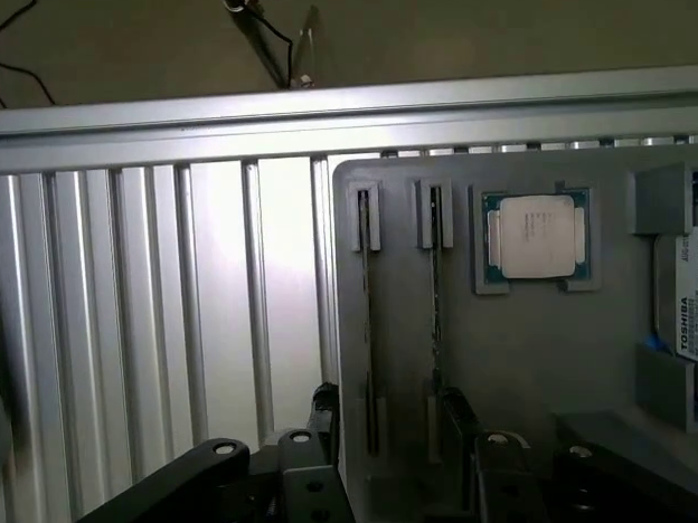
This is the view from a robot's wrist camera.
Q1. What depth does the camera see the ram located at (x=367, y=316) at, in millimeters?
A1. Approx. 223 millimeters

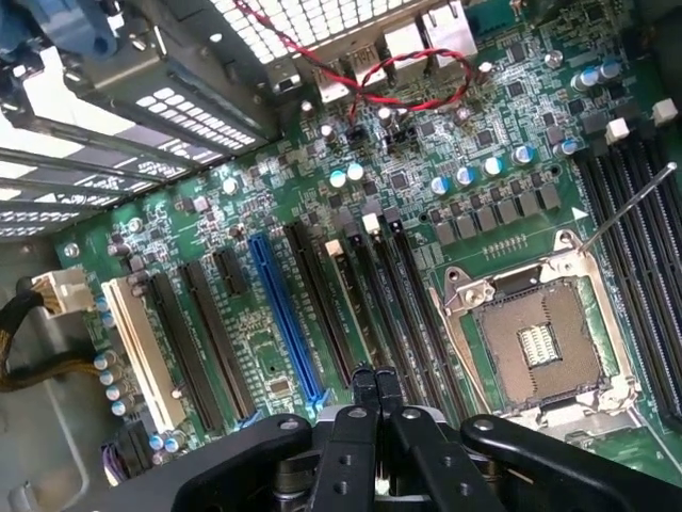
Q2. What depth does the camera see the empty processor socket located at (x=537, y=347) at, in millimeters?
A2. Approx. 209 millimeters

